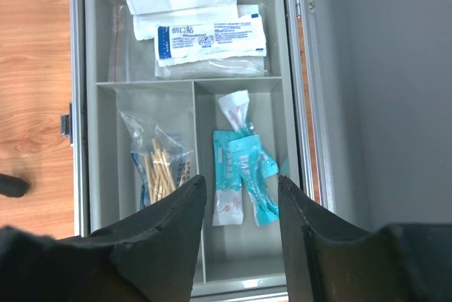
the latch at 66,121 lateral position vs fingertips - 11.8cm left
the latch at 66,121 ahead of fingertips along the gripper's pointing direction - 4.7cm
